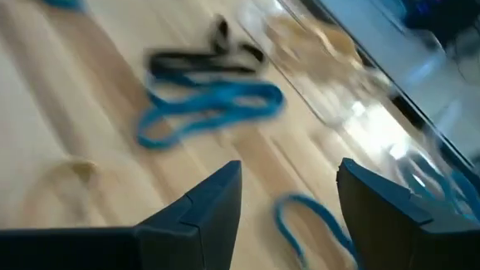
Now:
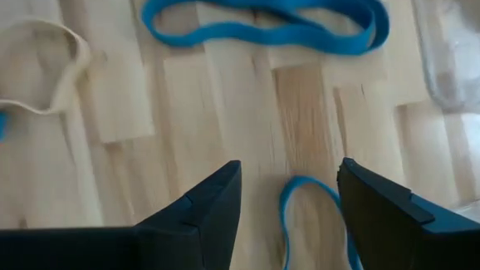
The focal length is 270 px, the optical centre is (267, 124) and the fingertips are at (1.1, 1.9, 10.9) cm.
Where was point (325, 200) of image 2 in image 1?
[308, 214]
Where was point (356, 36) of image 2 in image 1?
[269, 102]
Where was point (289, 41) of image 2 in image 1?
[232, 120]
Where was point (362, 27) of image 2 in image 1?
[268, 97]
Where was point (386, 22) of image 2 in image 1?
[279, 91]
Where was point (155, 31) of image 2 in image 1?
[147, 141]
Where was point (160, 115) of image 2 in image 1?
[166, 194]
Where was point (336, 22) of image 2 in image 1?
[253, 101]
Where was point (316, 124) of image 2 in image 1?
[273, 165]
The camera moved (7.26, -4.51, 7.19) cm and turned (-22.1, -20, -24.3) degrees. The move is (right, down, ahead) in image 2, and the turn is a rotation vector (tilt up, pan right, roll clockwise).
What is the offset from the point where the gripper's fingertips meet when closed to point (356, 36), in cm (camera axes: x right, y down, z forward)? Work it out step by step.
In image 1: (269, 102)
Lens distortion: small
Corrected for the turn = (269, 102) rotated by (22.1, 20, 24.3) degrees = (408, 10)
Shift in x = 408 - 356 = 52 px
Pixels from centre = 408 - 267 = 141 px
Depth = (focal length · move right - pixels from centre · move ahead) / shift = (270 · 7.26 - 141 · 7.19) / 52 = (1960.2 - 1013.79) / 52 = 946.41 / 52 = 18.2 cm
Right of the camera = (x - centre x) · depth / focal length = (356 - 267) · 18.2 / 270 = 6.0 cm
Down from the camera = (y - centre y) · depth / focal length = (36 - 124) · 18.2 / 270 = -5.9 cm
From the fingertips = (right, down, depth) - fingertips = (6.0, -5.9, 18.2) - (1.1, 1.9, 10.9) = (4.9, -7.8, 7.3) cm
If I closed now, would that point be between the fingertips? no
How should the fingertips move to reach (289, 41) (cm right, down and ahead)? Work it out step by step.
In image 1: (232, 120)
Lens distortion: small
Corrected for the turn = (232, 120) rotated by (22.1, 20, 24.3) degrees = (356, 16)
Shift in x = 356 - 289 = 67 px
Pixels from centre = 356 - 267 = 89 px
Depth = (focal length · move right - pixels from centre · move ahead) / shift = (270 · 7.26 - 89 · 7.19) / 67 = (1960.2 - 639.91) / 67 = 1320.29 / 67 = 19.7 cm
Right of the camera = (x - centre x) · depth / focal length = (289 - 267) · 19.7 / 270 = 1.6 cm
Down from the camera = (y - centre y) · depth / focal length = (41 - 124) · 19.7 / 270 = -6.1 cm
From the fingertips = (right, down, depth) - fingertips = (1.6, -6.1, 19.7) - (1.1, 1.9, 10.9) = (0.5, -8.0, 8.8) cm
If I closed now, would that point be between the fingertips? no
